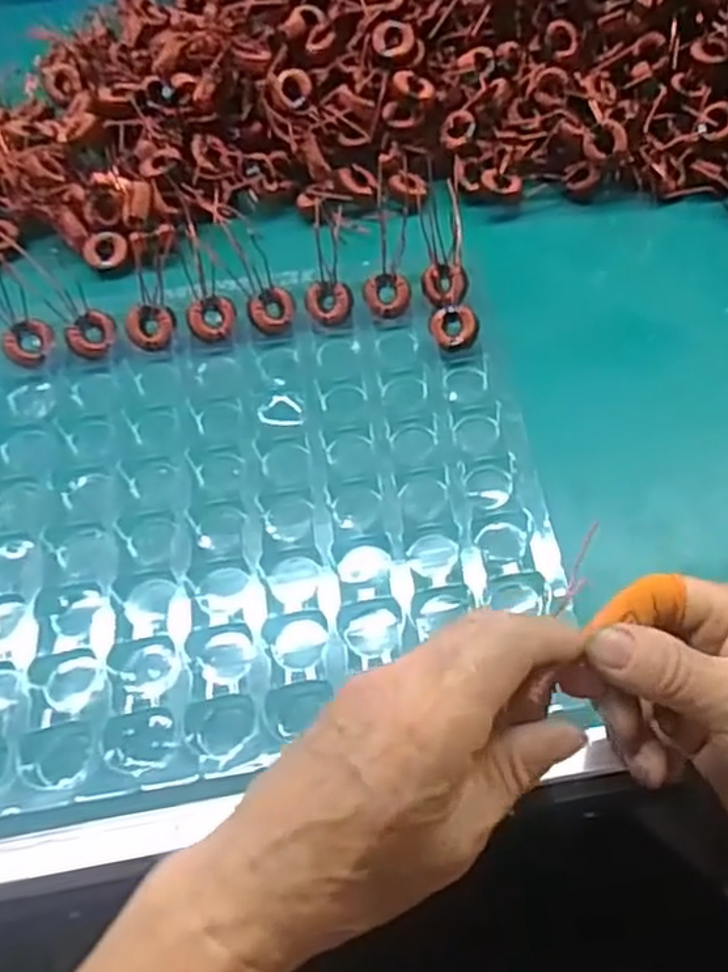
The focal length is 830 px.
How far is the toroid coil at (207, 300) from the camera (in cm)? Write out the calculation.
Edge pixels: (200, 232), (200, 342)
Real span ≈ 6.4 cm
Span in the image = 342 - 232 = 110 px
Distance = focal length * real span / span in the image = 830 * 6.4 / 110 = 48.3 cm
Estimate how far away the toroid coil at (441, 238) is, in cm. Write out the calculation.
Edge pixels: (438, 183), (452, 307)
Real span ≈ 7.4 cm
Span in the image = sqrt((452 - 438)^2 + (307 - 183)^2) = 125 px
Distance = focal length * real span / span in the image = 830 * 7.4 / 125 = 49.1 cm
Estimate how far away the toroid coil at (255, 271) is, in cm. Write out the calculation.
Edge pixels: (240, 219), (276, 336)
Real span ≈ 7.1 cm
Span in the image = sqrt((276 - 240)^2 + (336 - 219)^2) = 122 px
Distance = focal length * real span / span in the image = 830 * 7.1 / 122 = 48.3 cm
